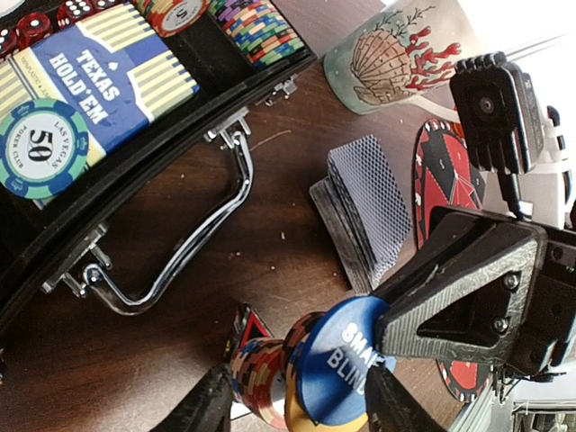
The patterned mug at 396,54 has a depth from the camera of 7.9 inches.
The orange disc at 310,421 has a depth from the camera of 3.4 inches.
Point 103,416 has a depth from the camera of 3.8 inches.
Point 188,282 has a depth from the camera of 5.6 inches.
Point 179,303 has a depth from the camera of 5.4 inches.
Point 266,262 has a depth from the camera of 6.9 inches.
